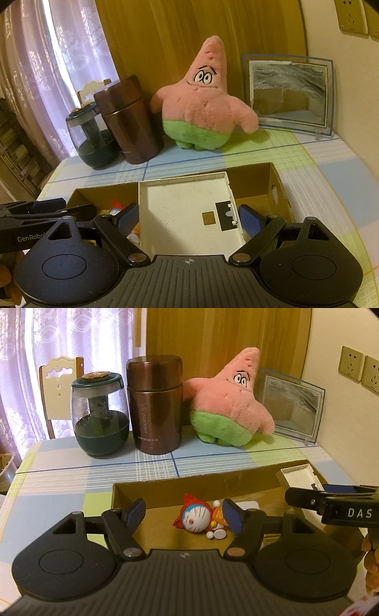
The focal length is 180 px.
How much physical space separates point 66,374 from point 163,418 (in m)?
0.821

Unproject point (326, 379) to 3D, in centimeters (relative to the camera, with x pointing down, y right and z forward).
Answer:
(-23.9, 43.0, 36.8)

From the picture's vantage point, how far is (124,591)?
39 mm

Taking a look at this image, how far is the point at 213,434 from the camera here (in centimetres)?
37.9

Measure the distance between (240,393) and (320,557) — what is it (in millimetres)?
337

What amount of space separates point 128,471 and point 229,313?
425 mm

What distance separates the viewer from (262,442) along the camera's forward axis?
42.5 cm

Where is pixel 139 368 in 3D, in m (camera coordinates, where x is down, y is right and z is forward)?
(-0.156, -0.078, 0.272)

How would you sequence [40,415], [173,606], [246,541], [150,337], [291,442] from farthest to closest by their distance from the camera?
[40,415] > [291,442] > [150,337] > [246,541] > [173,606]

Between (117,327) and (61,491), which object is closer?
(61,491)

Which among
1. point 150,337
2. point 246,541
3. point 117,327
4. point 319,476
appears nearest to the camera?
point 246,541

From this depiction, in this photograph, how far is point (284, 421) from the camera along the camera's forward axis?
0.444m

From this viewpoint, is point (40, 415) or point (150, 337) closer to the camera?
point (150, 337)

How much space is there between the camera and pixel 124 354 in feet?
3.242

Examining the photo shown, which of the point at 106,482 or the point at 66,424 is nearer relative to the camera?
the point at 106,482

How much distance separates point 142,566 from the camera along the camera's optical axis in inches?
2.01

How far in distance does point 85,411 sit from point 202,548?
308 millimetres

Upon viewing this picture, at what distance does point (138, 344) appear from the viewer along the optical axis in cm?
57.9

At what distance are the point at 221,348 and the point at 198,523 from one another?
384mm

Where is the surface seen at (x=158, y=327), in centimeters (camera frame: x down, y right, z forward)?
(-28.1, -5.7, 30.0)

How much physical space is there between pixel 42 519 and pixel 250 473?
13.78 inches

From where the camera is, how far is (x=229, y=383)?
34.1cm

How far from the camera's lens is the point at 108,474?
312 mm
